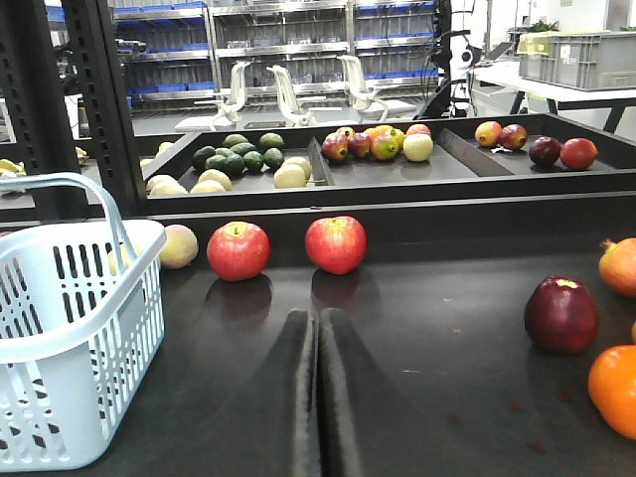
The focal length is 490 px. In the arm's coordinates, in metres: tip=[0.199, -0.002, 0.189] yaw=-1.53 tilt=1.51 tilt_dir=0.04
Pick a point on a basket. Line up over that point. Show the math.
Basket: pixel (70, 329)
Where the gripper would land: below the picture
Error right in the picture ≈ -0.191 m
Error up in the picture ≈ 0.219 m
Picture right, in the arm's axes = (cos(yaw), sin(yaw)) = (cos(-1.53), sin(-1.53)) = (0.041, -0.999)
Picture up, in the arm's axes = (-sin(yaw), cos(yaw)) = (0.999, 0.041)
Move = error right * picture right + error up * picture up = -0.191 * (0.041, -0.999) + 0.219 * (0.999, 0.041) = (0.211, 0.200) m
New position = tip + move = (0.199, -0.002) + (0.211, 0.200) = (0.410, 0.198) m
Length of the move = sqrt(0.211^2 + 0.200^2) = 0.291 m
Already lined up (within 0.02 m)? 0.291 >= 0.02, so no
